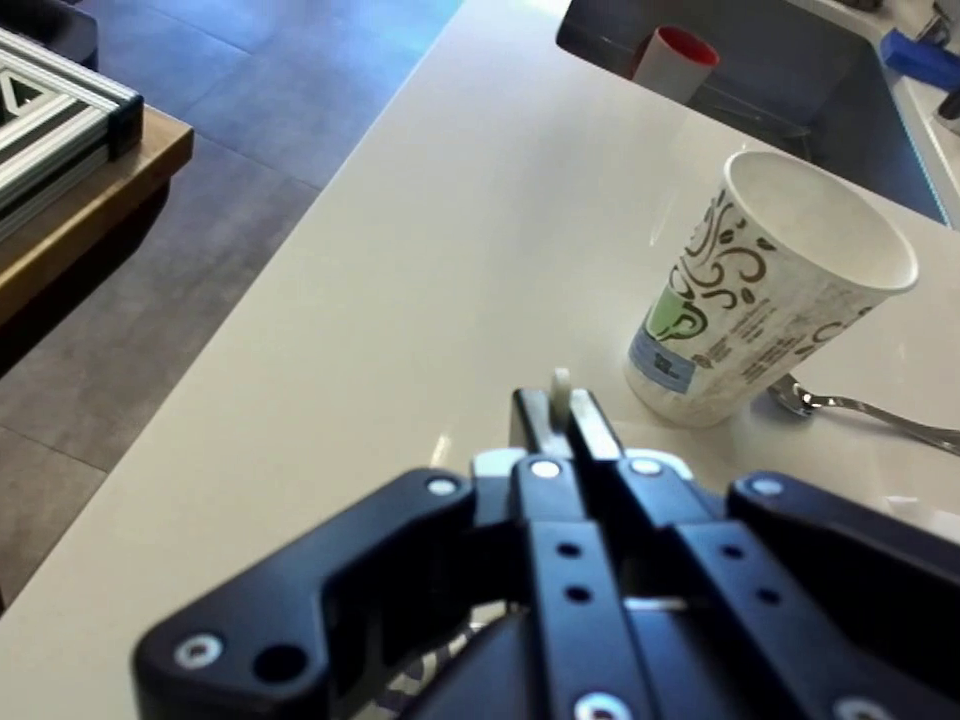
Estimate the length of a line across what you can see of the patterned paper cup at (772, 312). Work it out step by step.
Actual size ≈ 12.3 cm
Edge pixels: (715, 423), (841, 182)
Size in the image = √((841 − 715)² + (423 − 182)²) = 272 px
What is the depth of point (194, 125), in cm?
180.4
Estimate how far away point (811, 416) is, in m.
0.399
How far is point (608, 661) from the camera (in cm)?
7.5
